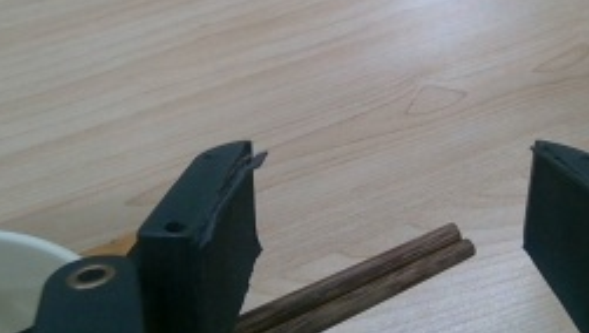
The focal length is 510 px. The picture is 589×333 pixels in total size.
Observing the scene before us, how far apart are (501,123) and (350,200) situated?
78 mm

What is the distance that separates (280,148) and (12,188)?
4.47 inches

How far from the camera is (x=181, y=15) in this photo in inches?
11.01

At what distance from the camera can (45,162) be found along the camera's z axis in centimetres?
23.2

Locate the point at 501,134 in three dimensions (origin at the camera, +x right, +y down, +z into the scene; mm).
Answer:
(91, -14, 217)

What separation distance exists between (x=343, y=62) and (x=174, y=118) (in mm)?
85

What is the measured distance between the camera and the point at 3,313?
14.5cm

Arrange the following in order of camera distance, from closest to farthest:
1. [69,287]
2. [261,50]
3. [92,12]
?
[69,287] → [261,50] → [92,12]

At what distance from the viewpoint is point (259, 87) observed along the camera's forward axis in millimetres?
245

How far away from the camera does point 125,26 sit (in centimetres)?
27.9

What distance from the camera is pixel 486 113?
224mm

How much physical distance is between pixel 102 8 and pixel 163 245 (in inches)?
10.01

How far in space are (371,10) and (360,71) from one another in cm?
4.6

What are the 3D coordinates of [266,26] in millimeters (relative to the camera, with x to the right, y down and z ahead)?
(-14, -74, 269)

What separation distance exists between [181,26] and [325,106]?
3.77 inches

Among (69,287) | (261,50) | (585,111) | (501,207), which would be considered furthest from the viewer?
(261,50)

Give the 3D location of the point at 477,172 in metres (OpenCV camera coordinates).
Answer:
(0.077, 0.002, 0.208)

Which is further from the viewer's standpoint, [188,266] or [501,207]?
[501,207]

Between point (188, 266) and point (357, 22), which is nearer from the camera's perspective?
point (188, 266)

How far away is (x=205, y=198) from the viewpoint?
8.1cm

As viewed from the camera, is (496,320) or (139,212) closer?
(496,320)

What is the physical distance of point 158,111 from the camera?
0.796 ft

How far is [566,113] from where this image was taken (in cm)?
22.0
